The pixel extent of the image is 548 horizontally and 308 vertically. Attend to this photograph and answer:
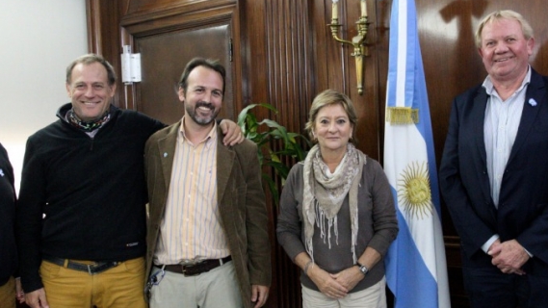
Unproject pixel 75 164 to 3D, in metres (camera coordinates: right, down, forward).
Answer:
(-0.76, 0.04, 2.35)

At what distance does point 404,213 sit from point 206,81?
101 cm

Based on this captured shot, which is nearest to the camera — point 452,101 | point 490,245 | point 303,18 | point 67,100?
point 490,245

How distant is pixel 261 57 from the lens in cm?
340

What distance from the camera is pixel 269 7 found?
3335mm

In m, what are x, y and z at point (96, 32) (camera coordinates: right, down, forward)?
(-1.17, -0.81, 4.02)

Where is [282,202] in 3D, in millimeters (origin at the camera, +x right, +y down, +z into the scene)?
(36, 198, 2476)

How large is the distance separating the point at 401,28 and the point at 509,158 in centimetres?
77

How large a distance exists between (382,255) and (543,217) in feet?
1.95

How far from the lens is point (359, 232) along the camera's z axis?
233cm

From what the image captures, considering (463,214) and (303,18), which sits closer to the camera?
(463,214)

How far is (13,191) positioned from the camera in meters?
2.48

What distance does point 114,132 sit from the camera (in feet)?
8.03

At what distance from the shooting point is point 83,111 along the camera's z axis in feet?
7.76

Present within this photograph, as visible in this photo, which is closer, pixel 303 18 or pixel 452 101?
pixel 452 101

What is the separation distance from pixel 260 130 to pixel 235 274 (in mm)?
1175

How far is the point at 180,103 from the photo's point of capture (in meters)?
3.85

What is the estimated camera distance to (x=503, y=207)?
7.16 feet

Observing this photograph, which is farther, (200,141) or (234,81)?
(234,81)

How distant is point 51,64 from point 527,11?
2.83 meters

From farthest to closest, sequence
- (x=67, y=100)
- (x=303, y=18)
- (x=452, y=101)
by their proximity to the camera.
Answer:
(x=67, y=100) → (x=303, y=18) → (x=452, y=101)

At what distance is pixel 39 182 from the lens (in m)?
2.35

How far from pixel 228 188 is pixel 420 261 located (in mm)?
880
